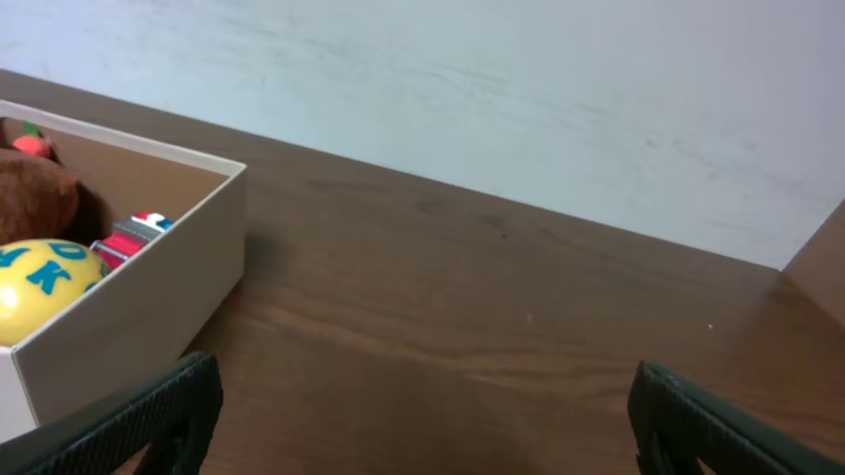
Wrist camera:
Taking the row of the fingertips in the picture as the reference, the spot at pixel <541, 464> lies below it.
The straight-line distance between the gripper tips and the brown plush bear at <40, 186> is 0.300 metres.
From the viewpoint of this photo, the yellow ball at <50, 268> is 0.192 metres away.
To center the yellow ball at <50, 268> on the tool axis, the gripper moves 0.167 metres left and 0.022 metres down.
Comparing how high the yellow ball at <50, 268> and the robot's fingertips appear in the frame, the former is higher.
